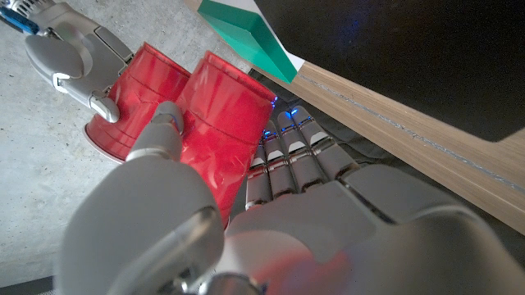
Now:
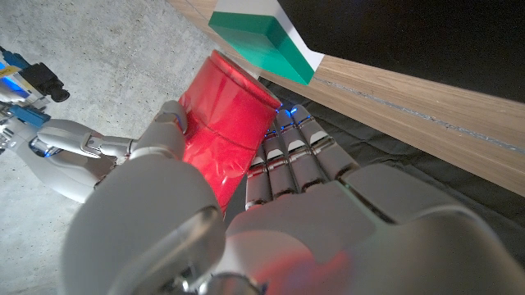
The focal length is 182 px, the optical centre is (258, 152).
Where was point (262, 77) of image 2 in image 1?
[254, 69]
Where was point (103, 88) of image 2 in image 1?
hidden
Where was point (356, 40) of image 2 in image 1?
[323, 51]
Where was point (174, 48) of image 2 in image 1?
[165, 29]
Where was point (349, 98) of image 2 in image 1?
[333, 100]
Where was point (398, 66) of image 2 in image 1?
[356, 79]
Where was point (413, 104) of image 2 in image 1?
[387, 112]
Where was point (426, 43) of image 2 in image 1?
[373, 64]
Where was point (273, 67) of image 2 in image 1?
[260, 62]
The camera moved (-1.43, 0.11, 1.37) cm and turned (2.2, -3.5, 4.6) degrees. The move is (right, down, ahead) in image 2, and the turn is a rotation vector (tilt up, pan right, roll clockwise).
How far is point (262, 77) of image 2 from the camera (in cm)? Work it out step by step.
Same point in image 1: (254, 69)
Lens distortion: small, but non-square pixels can throw off triangulation
Depth by eye ≈ 100.3 cm
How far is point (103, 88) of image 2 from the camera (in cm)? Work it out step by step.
Same point in image 1: hidden, so can't triangulate
Depth by eye ≈ 71.7 cm
